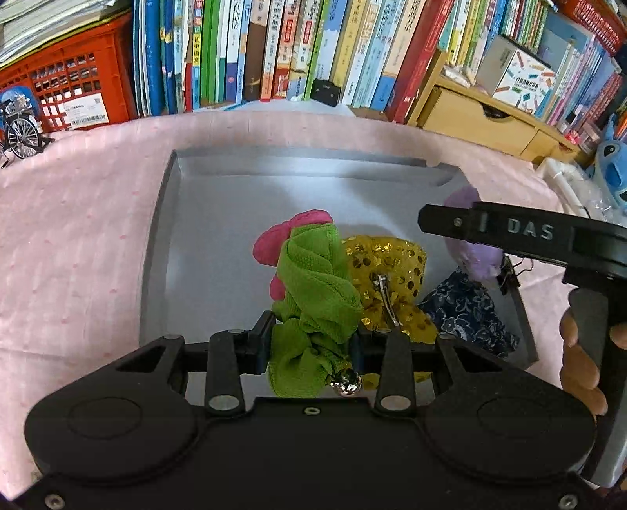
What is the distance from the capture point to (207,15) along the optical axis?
0.226 meters

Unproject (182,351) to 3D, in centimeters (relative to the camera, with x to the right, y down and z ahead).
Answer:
(-4.2, 3.4, 8.4)

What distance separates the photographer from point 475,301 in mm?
206

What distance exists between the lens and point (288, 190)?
26.1cm

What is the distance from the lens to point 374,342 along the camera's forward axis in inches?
3.99

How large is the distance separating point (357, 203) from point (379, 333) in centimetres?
18.3

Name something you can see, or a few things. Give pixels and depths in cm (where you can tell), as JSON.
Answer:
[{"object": "small shiny metal bell", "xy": [347, 383]}, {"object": "bare metal hair clip", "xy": [386, 298], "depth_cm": 18.3}, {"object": "shallow grey tray", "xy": [220, 188], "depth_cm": 24.8}, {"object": "pale pink cloth", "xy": [78, 243], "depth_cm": 19.4}, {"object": "yellow sequined bow", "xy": [392, 259], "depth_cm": 20.1}, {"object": "red plastic lattice crate", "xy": [71, 79]}]

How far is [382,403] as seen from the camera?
5.9 cm

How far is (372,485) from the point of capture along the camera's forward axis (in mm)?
37

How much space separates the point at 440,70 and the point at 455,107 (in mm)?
61

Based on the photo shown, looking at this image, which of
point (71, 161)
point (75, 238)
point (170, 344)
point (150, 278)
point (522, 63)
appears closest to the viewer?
point (170, 344)

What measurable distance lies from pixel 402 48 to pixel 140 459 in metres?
0.433

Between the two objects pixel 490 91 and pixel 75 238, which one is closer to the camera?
pixel 75 238

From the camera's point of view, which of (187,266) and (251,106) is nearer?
(187,266)

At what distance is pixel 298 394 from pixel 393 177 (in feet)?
0.780

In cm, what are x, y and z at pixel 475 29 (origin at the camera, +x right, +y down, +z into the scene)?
(24.4, -32.4, 29.2)

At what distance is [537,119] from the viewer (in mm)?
367

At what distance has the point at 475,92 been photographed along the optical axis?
0.330m
